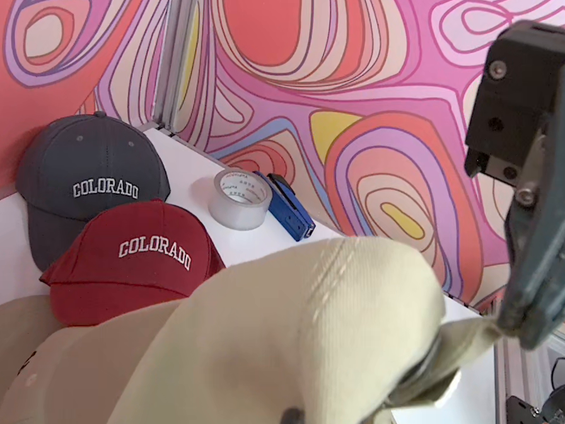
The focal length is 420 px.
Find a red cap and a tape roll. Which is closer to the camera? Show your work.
Red cap: pixel (142, 253), depth ≈ 45.6 cm
Tape roll: pixel (239, 203), depth ≈ 66.2 cm
Comparison: 45.6 < 66.2
Answer: red cap
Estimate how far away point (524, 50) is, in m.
0.157
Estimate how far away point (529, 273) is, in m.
0.112
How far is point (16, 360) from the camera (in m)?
0.402
